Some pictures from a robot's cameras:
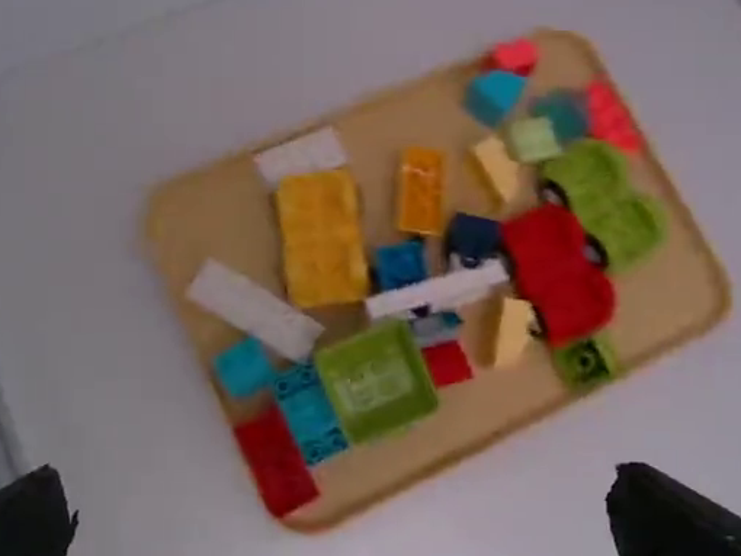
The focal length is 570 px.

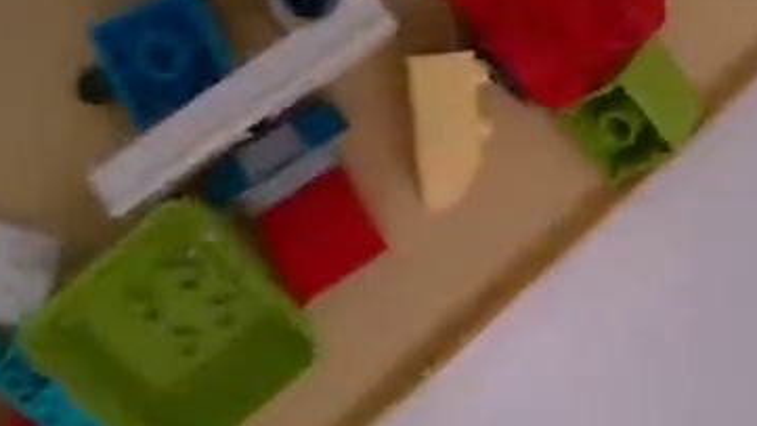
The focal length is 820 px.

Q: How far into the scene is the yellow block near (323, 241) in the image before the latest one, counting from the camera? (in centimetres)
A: About 39.2 cm.
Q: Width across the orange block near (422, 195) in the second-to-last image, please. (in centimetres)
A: About 3.6 cm.
